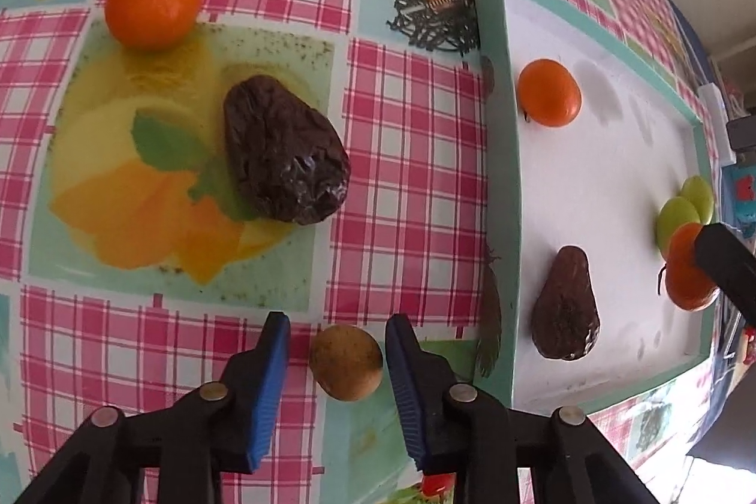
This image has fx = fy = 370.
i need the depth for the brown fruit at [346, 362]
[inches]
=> 4.5 in
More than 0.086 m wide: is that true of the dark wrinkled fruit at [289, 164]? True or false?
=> false
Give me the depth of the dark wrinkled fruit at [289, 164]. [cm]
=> 10.7 cm
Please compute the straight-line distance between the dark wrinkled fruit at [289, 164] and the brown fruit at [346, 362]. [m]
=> 0.065 m
